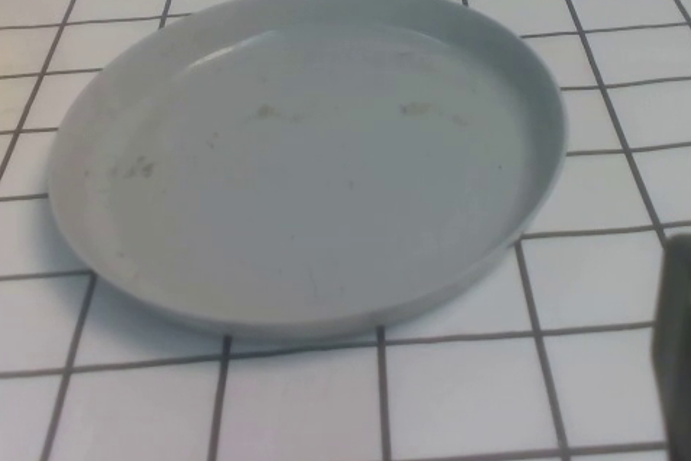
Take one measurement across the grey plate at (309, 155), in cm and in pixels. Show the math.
Real size ~ 18.5 cm
Opposite edges: (48, 163), (561, 163)
Size in pixels = 561 - 48 = 513 px
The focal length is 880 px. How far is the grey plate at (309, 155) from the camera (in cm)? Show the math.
Depth = focal length * real size / size in pixels = 880 * 18.5 / 513 = 31.7 cm
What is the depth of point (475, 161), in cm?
32.7
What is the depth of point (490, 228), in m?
0.300
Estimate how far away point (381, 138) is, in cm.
34.1
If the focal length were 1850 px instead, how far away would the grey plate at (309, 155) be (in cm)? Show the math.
Depth = focal length * real size / size in pixels = 1850 * 18.5 / 513 = 66.7 cm
